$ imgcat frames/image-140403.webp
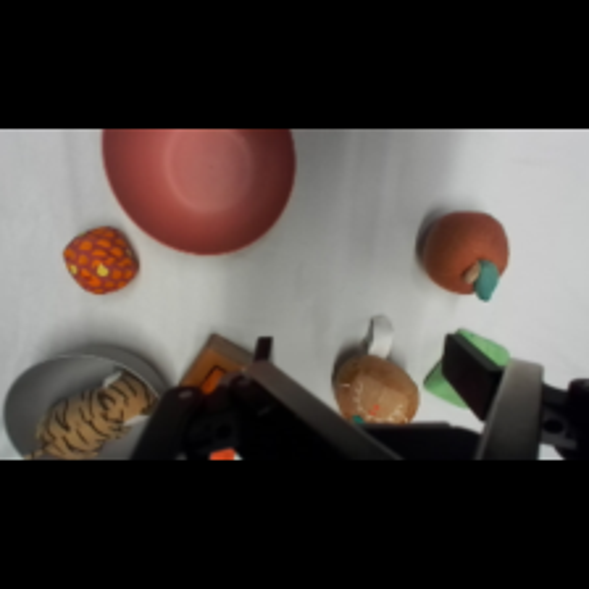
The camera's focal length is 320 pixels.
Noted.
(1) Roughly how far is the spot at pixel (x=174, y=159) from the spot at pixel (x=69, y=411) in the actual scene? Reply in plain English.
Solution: In the real scene, the spot at pixel (x=174, y=159) and the spot at pixel (x=69, y=411) are separated by 30.0 cm, point to point.
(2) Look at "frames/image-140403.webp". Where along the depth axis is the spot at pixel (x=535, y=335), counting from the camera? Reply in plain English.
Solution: The spot at pixel (x=535, y=335) has a depth from the camera of 44.2 cm.
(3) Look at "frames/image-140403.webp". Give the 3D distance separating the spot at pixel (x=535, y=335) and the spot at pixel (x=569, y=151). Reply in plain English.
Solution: The spot at pixel (x=569, y=151) lies at a distance from the spot at pixel (x=535, y=335) of about 23.5 cm.
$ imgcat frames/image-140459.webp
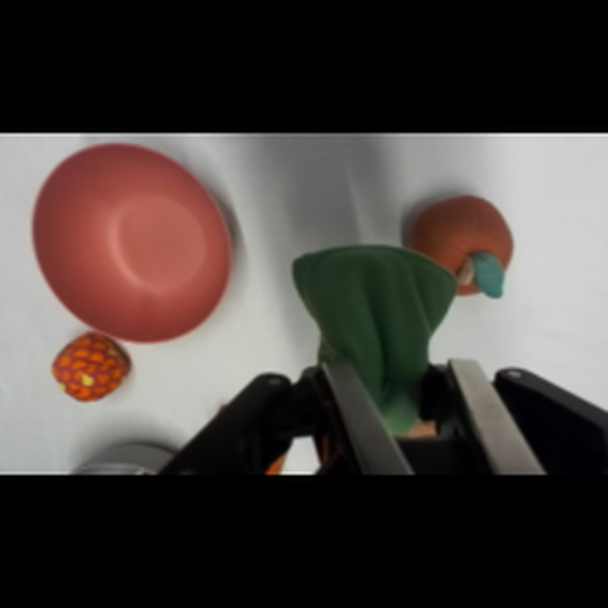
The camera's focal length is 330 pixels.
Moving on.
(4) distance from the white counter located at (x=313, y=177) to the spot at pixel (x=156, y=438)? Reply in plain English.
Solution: The actual distance between the white counter located at (x=313, y=177) and the spot at pixel (x=156, y=438) is close to 35.9 cm.
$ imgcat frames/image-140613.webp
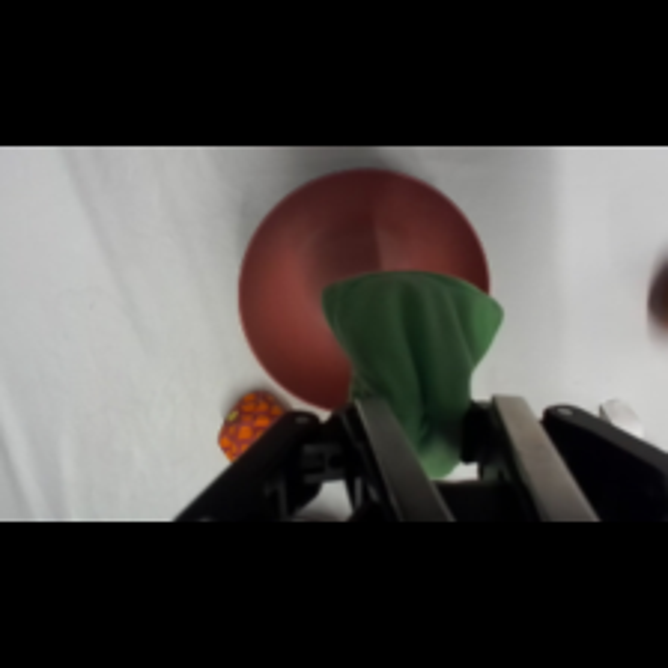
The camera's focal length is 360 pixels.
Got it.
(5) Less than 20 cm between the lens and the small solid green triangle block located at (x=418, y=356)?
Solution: Yes
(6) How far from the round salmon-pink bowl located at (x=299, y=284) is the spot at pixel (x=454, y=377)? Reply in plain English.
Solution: The Euclidean distance from the spot at pixel (x=454, y=377) to the round salmon-pink bowl located at (x=299, y=284) measures 19.1 cm.
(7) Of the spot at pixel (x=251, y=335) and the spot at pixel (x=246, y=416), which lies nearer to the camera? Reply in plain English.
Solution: Of the spot at pixel (x=251, y=335) and the spot at pixel (x=246, y=416), the camera is closer to the spot at pixel (x=251, y=335).
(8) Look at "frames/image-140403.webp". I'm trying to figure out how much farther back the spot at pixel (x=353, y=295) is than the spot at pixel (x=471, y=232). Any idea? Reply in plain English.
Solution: Depth-wise, the spot at pixel (x=353, y=295) exceeds the spot at pixel (x=471, y=232) by 8.0 cm.
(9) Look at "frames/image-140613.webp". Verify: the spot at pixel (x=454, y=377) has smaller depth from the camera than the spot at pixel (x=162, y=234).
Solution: Yes
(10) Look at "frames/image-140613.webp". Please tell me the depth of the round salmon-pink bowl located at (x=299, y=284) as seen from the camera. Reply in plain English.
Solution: The depth of the round salmon-pink bowl located at (x=299, y=284) is 29.5 cm.
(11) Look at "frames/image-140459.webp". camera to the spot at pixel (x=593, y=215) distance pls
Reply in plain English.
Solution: The spot at pixel (x=593, y=215) appears at a camera distance of 33.6 cm.
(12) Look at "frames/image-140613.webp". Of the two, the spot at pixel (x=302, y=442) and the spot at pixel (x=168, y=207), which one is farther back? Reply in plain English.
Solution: Of the spot at pixel (x=302, y=442) and the spot at pixel (x=168, y=207), the camera is farther from the spot at pixel (x=168, y=207).
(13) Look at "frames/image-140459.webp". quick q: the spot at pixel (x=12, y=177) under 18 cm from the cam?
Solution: No
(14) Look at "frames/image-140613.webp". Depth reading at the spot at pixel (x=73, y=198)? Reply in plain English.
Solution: The z-distance from the camera to the spot at pixel (x=73, y=198) is 27.8 cm.
